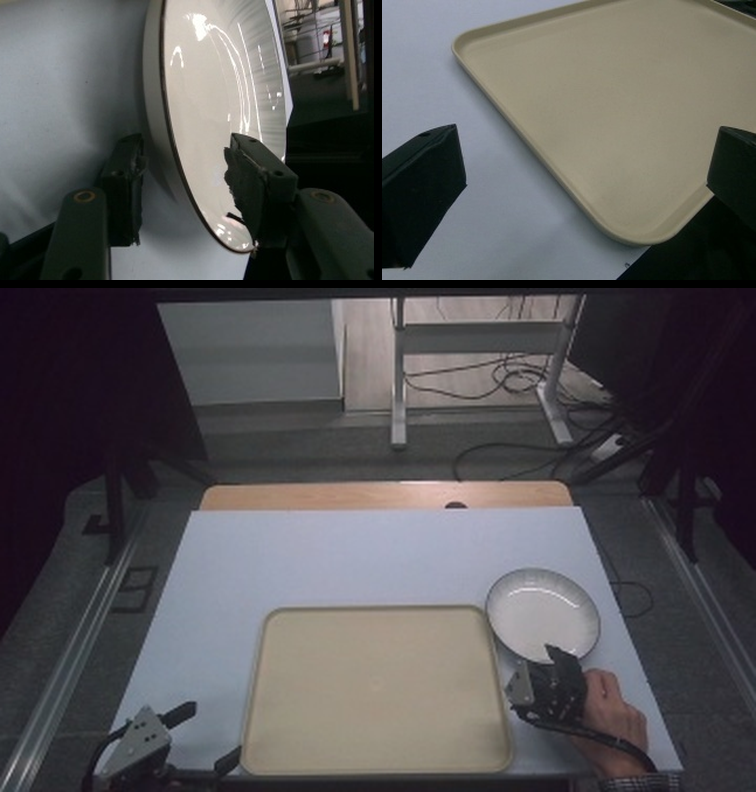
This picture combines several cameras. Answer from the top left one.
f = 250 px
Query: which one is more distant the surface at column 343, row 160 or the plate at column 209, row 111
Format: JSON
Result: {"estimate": "surface at column 343, row 160"}
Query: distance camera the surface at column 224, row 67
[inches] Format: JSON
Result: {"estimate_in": 7.7}
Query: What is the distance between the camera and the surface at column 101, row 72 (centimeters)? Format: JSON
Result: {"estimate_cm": 10.0}
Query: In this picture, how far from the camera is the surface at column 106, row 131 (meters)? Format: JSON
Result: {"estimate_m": 0.102}
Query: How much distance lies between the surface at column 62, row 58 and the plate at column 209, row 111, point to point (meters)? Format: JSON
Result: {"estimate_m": 0.106}
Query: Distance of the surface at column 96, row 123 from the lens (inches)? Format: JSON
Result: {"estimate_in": 3.8}
